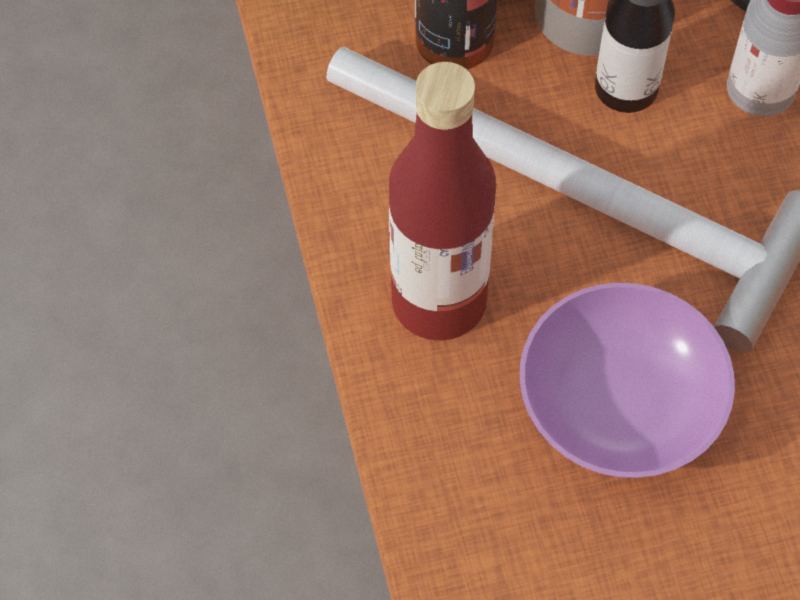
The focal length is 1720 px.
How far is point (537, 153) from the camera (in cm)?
110.1
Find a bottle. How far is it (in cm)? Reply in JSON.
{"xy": [441, 212], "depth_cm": 93.8}
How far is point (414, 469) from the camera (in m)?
1.028
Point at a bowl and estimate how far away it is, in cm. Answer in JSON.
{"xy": [627, 380], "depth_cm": 105.0}
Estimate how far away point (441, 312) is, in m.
1.034
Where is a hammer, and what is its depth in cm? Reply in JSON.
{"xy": [618, 201], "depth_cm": 108.7}
